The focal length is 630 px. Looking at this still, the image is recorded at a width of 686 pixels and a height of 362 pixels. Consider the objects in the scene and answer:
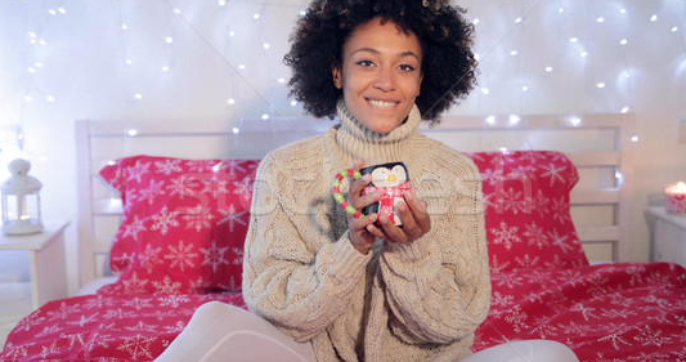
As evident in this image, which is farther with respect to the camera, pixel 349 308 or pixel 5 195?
pixel 5 195

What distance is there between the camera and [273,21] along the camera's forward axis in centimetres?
215

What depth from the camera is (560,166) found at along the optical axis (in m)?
2.03

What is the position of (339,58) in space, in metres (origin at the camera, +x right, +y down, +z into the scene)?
(-0.01, -0.27, 1.39)

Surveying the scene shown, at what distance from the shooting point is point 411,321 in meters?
1.09

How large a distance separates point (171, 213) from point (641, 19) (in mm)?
1769

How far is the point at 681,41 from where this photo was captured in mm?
2259

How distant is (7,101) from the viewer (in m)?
2.15

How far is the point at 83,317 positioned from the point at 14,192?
0.54 meters

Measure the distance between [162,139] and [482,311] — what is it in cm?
143

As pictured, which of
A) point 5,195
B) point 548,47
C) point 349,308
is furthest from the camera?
point 548,47

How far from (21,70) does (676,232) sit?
2288mm

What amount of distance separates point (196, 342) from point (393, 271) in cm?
33

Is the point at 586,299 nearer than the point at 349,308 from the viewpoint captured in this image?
No

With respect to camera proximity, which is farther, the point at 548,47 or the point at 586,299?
the point at 548,47

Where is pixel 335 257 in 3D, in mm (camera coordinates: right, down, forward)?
(-13, 125, 1028)

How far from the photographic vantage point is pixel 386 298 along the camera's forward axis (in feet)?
3.60

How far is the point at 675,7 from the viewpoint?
7.37 ft

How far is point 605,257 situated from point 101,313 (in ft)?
5.69

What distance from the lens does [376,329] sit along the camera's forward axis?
111 cm

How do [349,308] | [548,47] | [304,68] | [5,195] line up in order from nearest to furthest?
1. [349,308]
2. [304,68]
3. [5,195]
4. [548,47]

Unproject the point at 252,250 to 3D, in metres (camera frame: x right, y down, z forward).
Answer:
(-0.17, 0.13, 1.18)

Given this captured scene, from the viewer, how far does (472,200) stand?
4.04ft
